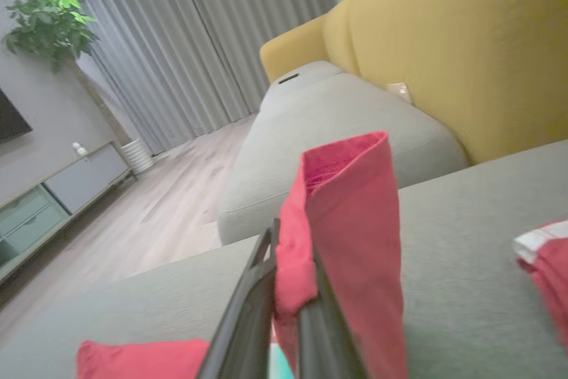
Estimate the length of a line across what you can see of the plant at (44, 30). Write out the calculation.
Actual size ≈ 75.6 cm
Edges: (10, 50), (78, 11)
Size in the image = sqrt((78 - 10)^2 + (50 - 11)^2) = 78 px
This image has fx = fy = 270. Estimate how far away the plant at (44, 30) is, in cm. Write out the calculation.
Depth = focal length * actual size / size in the image = 270 * 75.6 / 78 = 261.7 cm
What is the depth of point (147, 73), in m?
3.506
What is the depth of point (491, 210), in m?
0.262
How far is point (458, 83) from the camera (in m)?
0.494
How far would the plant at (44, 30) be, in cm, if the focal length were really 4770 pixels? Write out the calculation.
Depth = focal length * actual size / size in the image = 4770 * 75.6 / 78 = 4623.2 cm
